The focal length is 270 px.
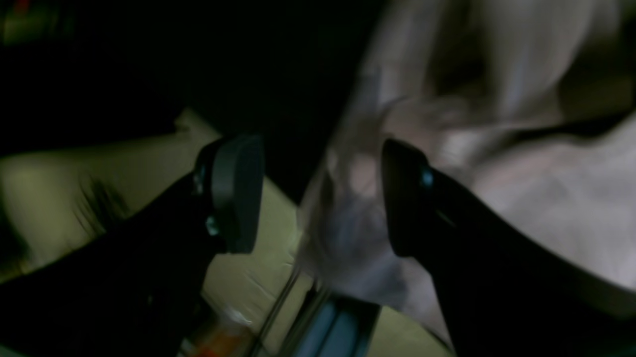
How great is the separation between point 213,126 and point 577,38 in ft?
0.728

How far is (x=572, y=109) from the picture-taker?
114 mm

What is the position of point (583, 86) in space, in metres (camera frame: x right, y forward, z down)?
(0.113, 0.115, -0.040)

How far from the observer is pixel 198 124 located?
8.98 inches

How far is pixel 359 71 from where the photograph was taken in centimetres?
15.2

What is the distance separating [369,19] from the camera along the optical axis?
0.471 ft

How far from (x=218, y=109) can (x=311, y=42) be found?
0.093 meters

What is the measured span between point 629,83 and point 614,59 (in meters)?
0.012

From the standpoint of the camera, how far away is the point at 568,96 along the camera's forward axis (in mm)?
113

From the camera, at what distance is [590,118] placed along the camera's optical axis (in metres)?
0.113

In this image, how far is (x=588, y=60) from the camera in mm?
113

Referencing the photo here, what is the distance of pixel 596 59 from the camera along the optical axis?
11.2 cm

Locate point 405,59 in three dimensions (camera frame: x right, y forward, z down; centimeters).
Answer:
(4.4, 13.7, -6.0)

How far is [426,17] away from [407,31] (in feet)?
0.033

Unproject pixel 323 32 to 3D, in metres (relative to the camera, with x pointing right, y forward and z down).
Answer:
(0.002, 0.157, -0.084)

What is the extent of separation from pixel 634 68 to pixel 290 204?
0.196 metres

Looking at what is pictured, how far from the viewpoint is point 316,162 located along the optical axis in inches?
7.50

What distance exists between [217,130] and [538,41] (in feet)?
0.671
